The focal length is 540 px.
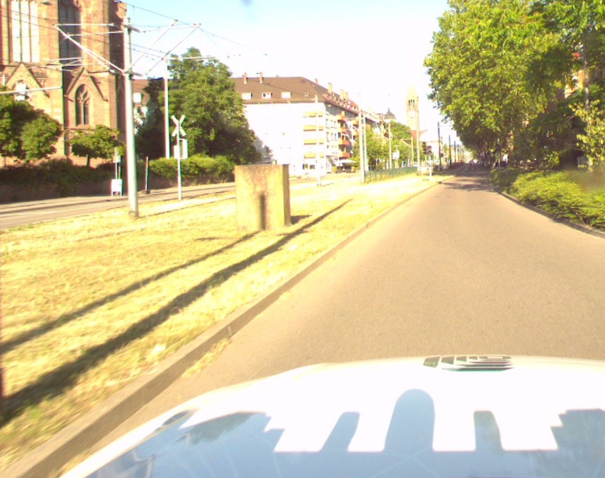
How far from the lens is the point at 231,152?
275ft

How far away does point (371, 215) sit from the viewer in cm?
1640

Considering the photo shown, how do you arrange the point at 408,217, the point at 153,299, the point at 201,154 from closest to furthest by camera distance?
the point at 153,299 → the point at 408,217 → the point at 201,154

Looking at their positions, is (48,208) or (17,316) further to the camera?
(48,208)

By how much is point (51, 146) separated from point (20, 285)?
32.8m

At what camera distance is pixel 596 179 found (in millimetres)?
11675

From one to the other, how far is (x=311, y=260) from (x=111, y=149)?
146 ft

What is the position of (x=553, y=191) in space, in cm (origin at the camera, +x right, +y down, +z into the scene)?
(668, -113, 1339)

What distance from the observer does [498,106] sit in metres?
41.7

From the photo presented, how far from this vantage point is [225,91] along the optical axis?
2945 inches

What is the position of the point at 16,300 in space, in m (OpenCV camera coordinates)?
(-3.40, 0.68, 8.36)

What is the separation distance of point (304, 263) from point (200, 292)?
174 cm

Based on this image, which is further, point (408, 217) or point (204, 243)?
point (408, 217)

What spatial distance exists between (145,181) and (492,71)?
33.9 m

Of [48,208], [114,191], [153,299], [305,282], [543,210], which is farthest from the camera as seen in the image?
[114,191]

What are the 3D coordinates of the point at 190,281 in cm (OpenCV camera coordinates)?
(-134, 51, 799)

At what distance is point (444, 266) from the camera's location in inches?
306

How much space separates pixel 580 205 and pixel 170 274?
26.4 feet

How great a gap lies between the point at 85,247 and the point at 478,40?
45.2 feet

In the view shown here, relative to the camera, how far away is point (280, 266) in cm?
823

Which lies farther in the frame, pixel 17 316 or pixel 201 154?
pixel 201 154

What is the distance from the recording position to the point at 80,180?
47.9m

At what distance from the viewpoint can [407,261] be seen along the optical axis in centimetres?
849
